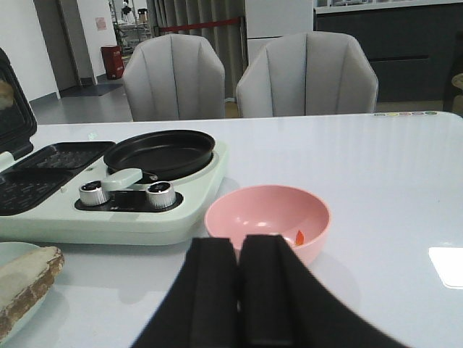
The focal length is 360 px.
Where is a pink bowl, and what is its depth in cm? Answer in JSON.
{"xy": [265, 209], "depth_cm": 43.3}
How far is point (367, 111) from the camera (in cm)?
115.7
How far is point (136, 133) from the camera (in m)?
0.88
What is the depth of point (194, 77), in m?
1.77
